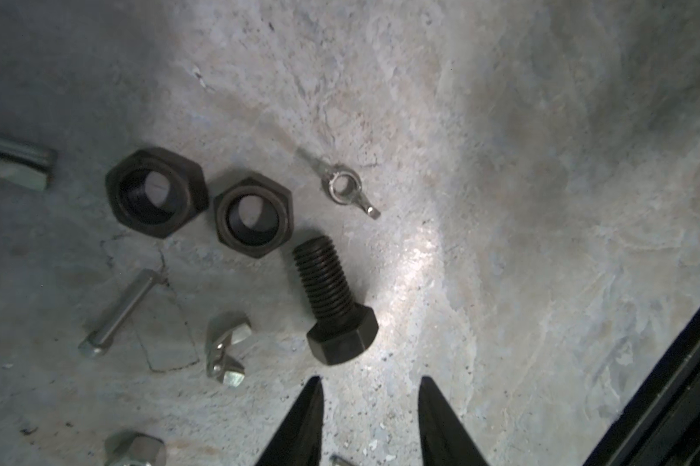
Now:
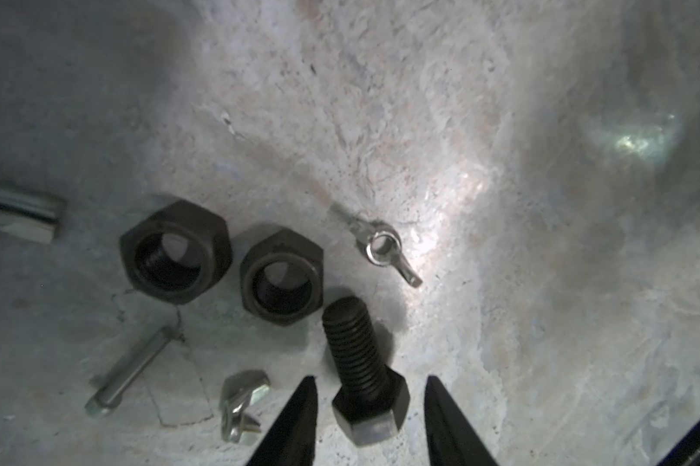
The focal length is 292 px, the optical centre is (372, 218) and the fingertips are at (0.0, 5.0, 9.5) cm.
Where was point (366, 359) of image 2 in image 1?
[335, 285]
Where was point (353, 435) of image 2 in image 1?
[325, 355]
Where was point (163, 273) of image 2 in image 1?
[145, 210]
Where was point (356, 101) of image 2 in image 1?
[311, 54]
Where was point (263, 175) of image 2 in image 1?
[232, 124]
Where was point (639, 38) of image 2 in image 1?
out of view
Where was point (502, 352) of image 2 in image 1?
[465, 290]
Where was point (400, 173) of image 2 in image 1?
[355, 119]
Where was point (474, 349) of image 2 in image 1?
[439, 288]
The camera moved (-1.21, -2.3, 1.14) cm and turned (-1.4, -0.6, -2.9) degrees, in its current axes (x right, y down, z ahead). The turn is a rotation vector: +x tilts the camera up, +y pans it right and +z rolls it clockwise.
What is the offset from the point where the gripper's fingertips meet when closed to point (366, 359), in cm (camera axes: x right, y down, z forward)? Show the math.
Match in image 1: (335, 285)
Lens distortion: small
With the camera's turn undone = (335, 285) rotated by (1.4, 0.6, 2.9) degrees = (335, 276)
Parallax in y = 276 - 359 = -83 px
Pixels from centre = 276 - 218 = 58 px
Depth = (focal length × move down - pixels from centre × move ahead) / parallax = (292 × (-2.3) - 58 × 1.14) / (-83) = (-671.6 - 66.12) / (-83) = -737.72 / (-83) = 8.9 cm
Right of the camera ≈ -0.2 cm
Down from the camera ≈ 4.0 cm
Offset = (right, down, depth) - fingertips = (-0.2, 4.0, 8.9) - (0.0, 5.0, 9.5) = (-0.2, -1.0, -0.6) cm
Between the fingers? maybe
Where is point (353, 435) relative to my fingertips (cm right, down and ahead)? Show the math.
Match in image 1: (325, 355)
Lens distortion: small
With the camera's turn undone = (325, 355) rotated by (1.4, 0.6, 2.9) degrees = (322, 344)
Parallax in y = 344 - 435 = -91 px
Pixels from centre = 344 - 218 = 126 px
Depth = (focal length × move down - pixels from centre × move ahead) / parallax = (292 × (-2.3) - 126 × 1.14) / (-91) = (-671.6 - 143.64) / (-91) = -815.24 / (-91) = 9.0 cm
Right of the camera ≈ -0.6 cm
Down from the camera ≈ 6.2 cm
Offset = (right, down, depth) - fingertips = (-0.6, 6.2, 9.0) - (0.0, 5.0, 9.5) = (-0.6, 1.2, -0.5) cm
Between the fingers? yes
